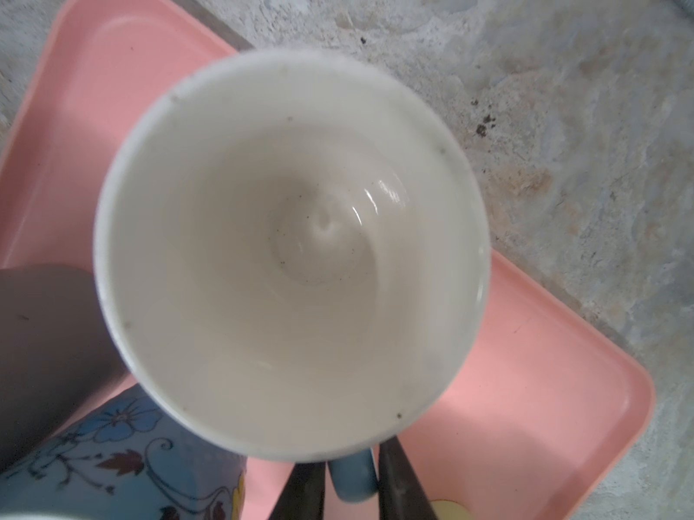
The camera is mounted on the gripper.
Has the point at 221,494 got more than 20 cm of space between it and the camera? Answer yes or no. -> no
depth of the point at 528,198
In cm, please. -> 17.7 cm
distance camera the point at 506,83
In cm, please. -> 16.8 cm
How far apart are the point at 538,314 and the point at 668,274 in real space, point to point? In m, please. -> 0.089 m
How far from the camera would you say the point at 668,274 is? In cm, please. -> 18.8 cm
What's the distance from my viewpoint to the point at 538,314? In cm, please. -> 18.4 cm
